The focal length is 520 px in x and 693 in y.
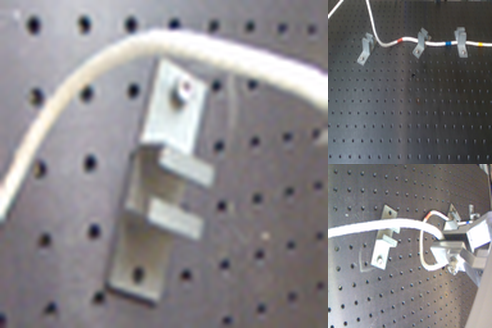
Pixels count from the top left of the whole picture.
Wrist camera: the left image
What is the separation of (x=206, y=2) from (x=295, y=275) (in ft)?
0.444

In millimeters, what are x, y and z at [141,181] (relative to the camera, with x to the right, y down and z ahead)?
(-11, 6, 251)

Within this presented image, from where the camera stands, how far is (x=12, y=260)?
0.751 feet

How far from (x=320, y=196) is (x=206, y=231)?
8.7 cm

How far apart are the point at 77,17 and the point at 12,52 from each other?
0.034 m

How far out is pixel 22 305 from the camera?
0.231 meters

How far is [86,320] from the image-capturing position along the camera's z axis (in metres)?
0.247

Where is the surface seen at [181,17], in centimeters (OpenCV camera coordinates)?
(0.9, -5.7, 26.8)

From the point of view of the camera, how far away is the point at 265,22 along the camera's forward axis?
29.4 centimetres

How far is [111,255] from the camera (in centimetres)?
25.1

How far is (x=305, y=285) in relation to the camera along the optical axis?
0.315m

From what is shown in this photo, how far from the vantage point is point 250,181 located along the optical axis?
29.2 centimetres

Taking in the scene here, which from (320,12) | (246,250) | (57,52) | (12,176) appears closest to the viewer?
(12,176)

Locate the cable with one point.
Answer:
(161, 42)

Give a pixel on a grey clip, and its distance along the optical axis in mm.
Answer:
[171, 196], 257 mm

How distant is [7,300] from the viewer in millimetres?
228

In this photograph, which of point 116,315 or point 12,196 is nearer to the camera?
point 12,196

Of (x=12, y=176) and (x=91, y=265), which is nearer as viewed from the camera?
(x=12, y=176)

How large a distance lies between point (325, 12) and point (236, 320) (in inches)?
6.13
